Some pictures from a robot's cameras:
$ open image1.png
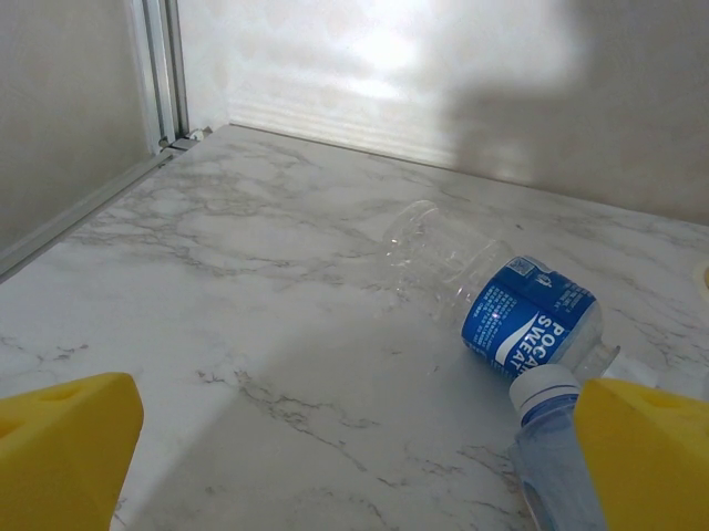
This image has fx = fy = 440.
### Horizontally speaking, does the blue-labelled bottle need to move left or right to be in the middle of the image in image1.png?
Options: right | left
left

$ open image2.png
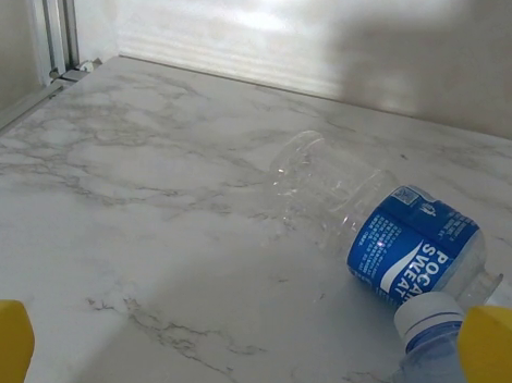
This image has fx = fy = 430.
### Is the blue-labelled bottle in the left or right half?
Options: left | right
right

